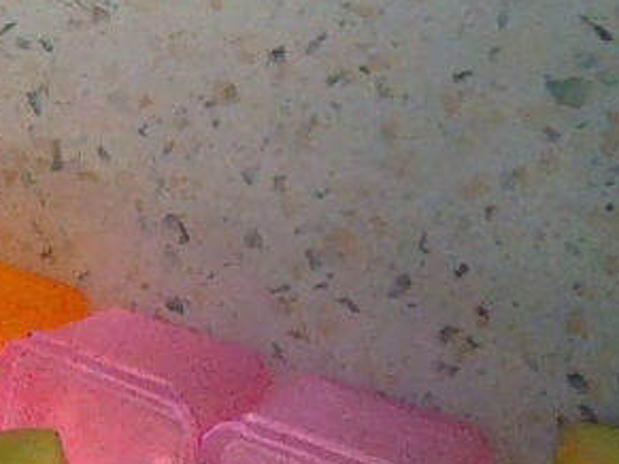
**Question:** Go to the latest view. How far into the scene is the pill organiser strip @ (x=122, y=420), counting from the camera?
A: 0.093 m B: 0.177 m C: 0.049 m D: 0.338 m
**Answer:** A

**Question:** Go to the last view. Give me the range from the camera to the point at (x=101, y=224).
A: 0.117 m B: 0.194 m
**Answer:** A

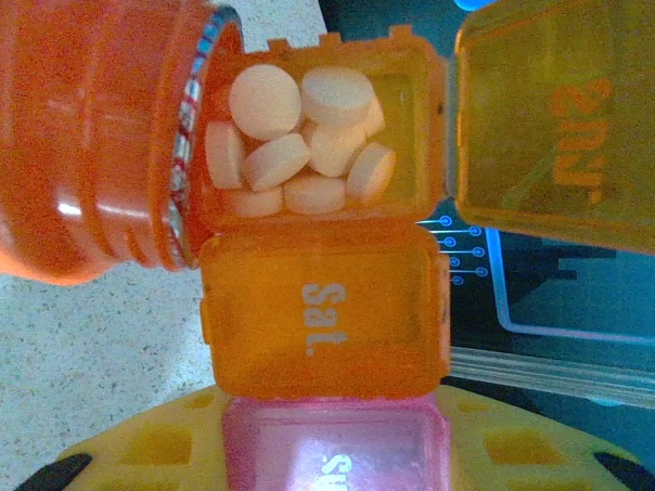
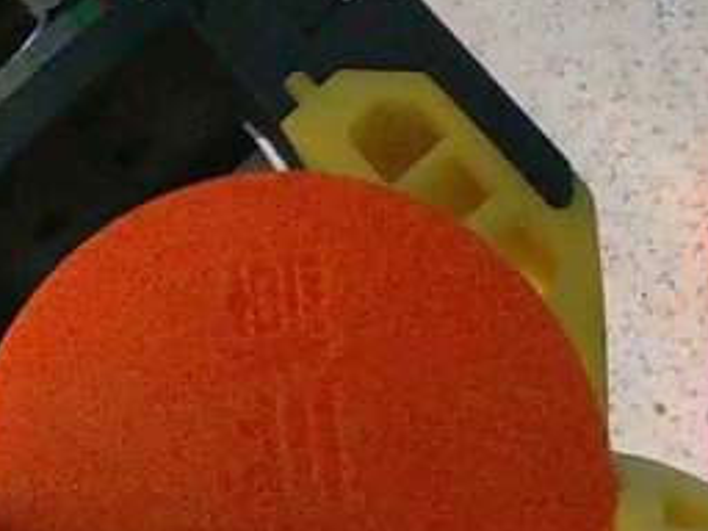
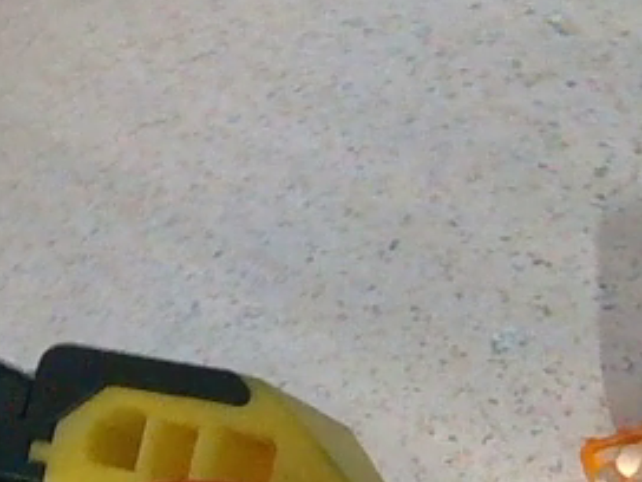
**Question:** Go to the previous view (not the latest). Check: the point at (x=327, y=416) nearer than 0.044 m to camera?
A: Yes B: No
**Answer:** B

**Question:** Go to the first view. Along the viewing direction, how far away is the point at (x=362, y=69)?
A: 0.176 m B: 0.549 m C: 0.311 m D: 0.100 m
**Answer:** D

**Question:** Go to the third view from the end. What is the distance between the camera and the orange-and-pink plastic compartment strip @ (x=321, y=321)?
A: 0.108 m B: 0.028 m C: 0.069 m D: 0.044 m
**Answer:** C

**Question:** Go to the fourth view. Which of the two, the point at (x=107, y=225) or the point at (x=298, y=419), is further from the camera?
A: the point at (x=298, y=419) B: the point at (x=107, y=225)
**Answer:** B

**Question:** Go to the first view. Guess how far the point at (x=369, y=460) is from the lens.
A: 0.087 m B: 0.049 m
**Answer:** A

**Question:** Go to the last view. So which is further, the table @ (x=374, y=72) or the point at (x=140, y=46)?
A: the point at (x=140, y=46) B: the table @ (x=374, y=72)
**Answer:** A

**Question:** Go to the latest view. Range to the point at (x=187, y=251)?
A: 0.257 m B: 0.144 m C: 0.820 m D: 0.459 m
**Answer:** D

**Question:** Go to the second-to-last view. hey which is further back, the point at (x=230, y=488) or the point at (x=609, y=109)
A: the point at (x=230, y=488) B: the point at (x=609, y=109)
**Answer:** B

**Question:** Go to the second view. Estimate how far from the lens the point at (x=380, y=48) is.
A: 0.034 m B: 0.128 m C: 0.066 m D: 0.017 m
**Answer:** C

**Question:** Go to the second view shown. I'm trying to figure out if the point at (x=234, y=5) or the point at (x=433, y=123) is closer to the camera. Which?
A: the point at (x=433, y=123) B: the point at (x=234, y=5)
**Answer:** A

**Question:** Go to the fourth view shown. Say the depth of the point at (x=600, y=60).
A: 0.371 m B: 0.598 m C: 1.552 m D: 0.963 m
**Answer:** A

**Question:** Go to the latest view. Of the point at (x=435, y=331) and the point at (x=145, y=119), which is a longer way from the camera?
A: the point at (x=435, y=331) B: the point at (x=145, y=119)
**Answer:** B

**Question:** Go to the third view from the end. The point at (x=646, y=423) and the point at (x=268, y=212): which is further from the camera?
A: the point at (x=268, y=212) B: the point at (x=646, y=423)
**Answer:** B

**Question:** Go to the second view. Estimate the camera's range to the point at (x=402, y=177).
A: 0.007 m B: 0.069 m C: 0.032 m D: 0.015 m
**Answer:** B

